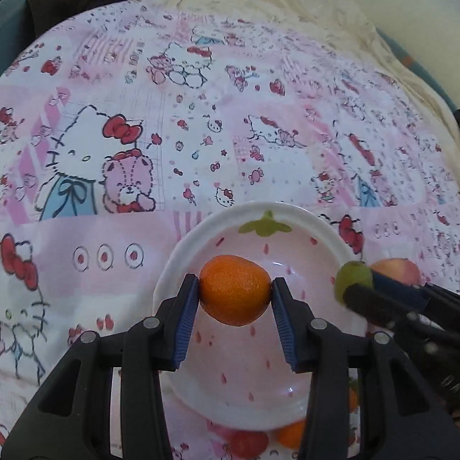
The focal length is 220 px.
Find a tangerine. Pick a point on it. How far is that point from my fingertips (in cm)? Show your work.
Where the fingertips would meet: at (233, 284), depth ≈ 13.1 cm
Tangerine: at (235, 290), depth ≈ 10.4 cm
Ahead = object depth - fingertip depth = 10.4 - 13.1 = -2.7 cm
Right of the fingertips ≈ 0.1 cm
Down from the fingertips ≈ -0.4 cm
Total distance = sqrt(ahead^2 + right^2 + down^2) = sqrt((-2.7)^2 + 0.1^2 + (-0.4)^2) = 2.7 cm
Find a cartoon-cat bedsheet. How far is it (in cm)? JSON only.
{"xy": [127, 106], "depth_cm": 18.5}
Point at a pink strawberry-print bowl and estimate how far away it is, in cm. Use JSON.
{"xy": [176, 269], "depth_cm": 14.7}
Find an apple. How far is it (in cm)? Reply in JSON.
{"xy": [401, 271], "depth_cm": 16.8}
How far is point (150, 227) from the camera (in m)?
0.153
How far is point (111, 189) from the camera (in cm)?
14.5
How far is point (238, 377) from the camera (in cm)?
14.9
